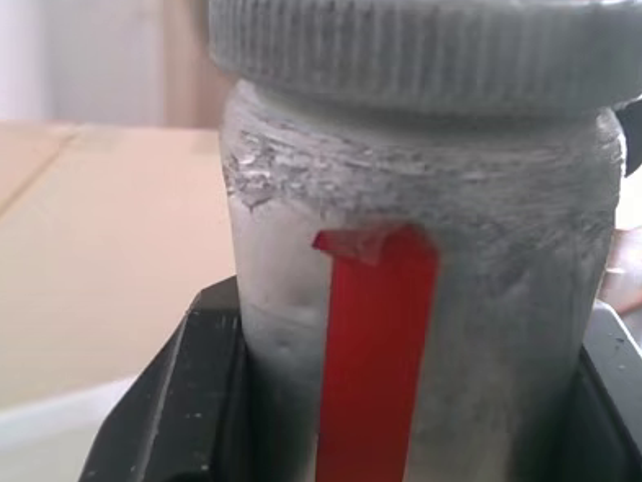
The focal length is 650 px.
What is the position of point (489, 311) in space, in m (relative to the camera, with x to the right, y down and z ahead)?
(0.016, 0.007, 0.060)

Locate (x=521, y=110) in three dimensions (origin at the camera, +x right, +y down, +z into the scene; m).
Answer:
(0.017, -0.011, 0.055)

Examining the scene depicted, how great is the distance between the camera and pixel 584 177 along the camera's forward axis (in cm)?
6.0

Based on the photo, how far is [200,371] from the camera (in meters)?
0.068

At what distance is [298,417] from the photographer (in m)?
0.069

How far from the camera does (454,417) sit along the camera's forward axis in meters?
0.064

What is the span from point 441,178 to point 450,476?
0.032 m

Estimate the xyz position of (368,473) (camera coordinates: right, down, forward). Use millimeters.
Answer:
(5, 24, 66)

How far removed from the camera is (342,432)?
0.065 meters

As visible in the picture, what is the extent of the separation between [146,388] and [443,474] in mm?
33

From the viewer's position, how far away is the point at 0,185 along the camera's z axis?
53.0 cm

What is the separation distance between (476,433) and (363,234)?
0.025 meters

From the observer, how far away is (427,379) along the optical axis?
0.062 metres

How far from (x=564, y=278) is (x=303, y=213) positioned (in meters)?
0.026

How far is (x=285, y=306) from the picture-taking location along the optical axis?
0.065m

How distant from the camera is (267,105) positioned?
6.2 centimetres

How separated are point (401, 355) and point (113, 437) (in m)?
0.029
